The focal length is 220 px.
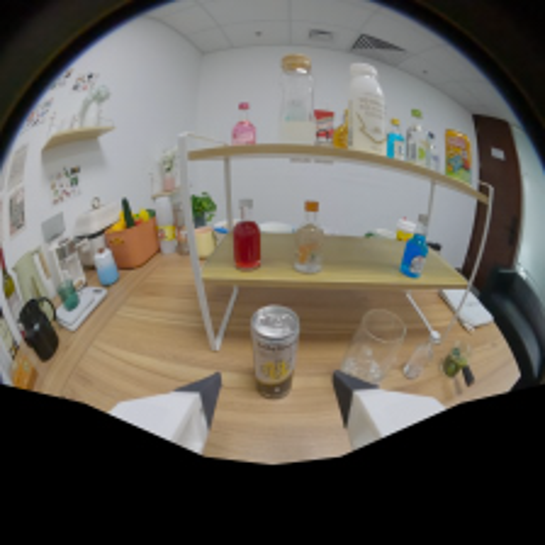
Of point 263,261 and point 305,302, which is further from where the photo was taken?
point 305,302

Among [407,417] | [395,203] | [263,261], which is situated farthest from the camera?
[395,203]

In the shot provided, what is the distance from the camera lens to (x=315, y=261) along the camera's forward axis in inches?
11.22

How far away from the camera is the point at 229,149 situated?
0.204 m

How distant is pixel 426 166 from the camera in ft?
0.669

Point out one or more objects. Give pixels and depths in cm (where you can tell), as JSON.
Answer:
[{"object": "blue bottle", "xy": [414, 254], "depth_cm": 26.8}, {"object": "smaller clear glass", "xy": [419, 358]}, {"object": "two-tier shelf rack", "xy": [354, 259], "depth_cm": 34.1}, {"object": "red bottle", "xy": [246, 237], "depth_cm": 27.7}, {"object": "empty clear glass", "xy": [373, 346]}, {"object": "wooden table", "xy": [159, 346], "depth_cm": 36.1}]

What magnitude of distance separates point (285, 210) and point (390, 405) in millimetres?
2095

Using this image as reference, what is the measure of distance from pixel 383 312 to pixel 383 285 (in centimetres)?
4.3

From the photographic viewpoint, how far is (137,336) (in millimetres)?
376

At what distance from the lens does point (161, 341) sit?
14.69 inches

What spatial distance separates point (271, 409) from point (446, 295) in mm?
573

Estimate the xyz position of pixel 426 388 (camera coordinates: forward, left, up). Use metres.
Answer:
(0.259, -0.276, -0.204)

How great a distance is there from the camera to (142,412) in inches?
2.41

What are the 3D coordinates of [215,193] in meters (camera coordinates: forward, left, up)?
(1.993, 0.580, 0.817)

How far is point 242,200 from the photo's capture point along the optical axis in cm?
26.6

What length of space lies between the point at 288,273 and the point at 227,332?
0.200m

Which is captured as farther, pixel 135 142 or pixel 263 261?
pixel 135 142

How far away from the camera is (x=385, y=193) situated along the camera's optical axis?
1852mm
